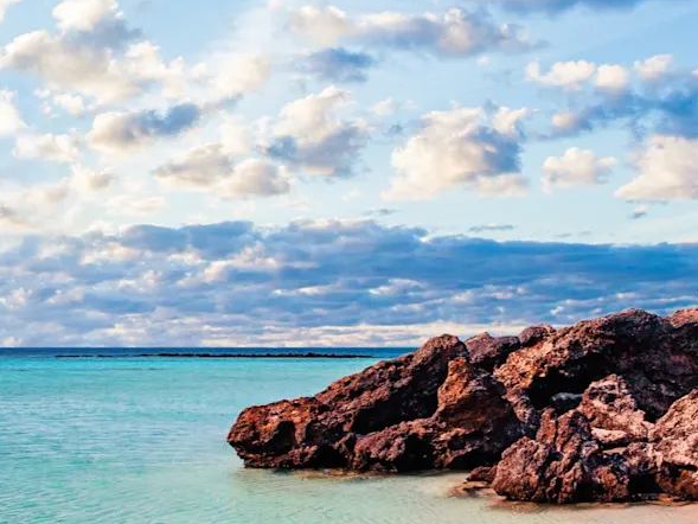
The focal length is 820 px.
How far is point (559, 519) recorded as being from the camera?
34.7 ft

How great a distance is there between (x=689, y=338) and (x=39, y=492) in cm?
1482

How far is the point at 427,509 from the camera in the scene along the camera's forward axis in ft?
38.3

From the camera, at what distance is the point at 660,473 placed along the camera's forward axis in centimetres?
1205

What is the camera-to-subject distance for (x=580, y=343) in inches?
736

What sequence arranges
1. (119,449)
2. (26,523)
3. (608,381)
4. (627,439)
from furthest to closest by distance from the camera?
1. (119,449)
2. (608,381)
3. (627,439)
4. (26,523)

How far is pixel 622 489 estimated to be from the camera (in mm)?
11662

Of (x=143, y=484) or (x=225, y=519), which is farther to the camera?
(x=143, y=484)

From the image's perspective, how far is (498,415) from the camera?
15.2 meters

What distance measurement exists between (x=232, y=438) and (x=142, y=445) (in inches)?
174

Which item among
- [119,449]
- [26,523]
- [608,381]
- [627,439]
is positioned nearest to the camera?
[26,523]

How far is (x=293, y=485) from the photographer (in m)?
14.2

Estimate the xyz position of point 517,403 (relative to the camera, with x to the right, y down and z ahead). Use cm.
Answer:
(341, 288, 1631)

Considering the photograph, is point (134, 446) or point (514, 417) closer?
point (514, 417)

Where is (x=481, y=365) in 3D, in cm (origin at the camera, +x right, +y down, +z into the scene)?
(335, 263, 2038)

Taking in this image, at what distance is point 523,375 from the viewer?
18.9 meters

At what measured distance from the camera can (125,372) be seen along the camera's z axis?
68141mm

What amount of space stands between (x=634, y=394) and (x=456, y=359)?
5.18 meters

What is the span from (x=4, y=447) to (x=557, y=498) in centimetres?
1345

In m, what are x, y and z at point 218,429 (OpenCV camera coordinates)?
(-3.67, 4.83, 23.79)

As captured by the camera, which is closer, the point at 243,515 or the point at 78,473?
the point at 243,515

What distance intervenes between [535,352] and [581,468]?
301 inches

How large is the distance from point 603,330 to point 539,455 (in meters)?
7.36
